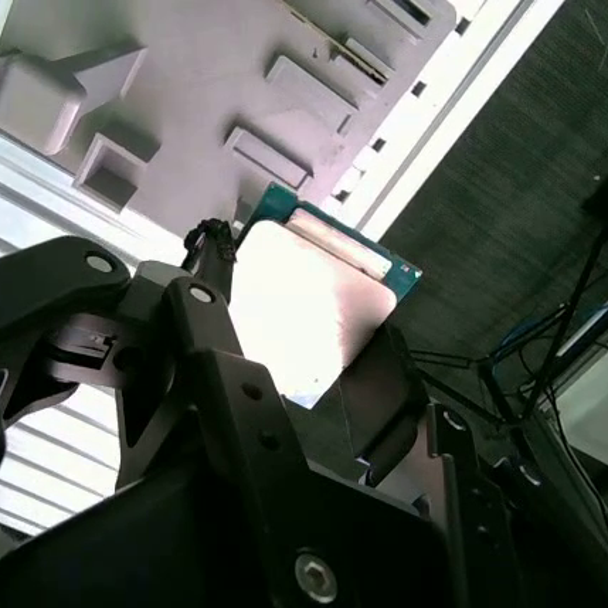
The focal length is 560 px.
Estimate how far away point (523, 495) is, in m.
0.112
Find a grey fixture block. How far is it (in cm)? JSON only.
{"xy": [316, 98], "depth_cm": 33.0}
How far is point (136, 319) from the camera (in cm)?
10.5
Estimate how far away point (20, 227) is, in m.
0.398
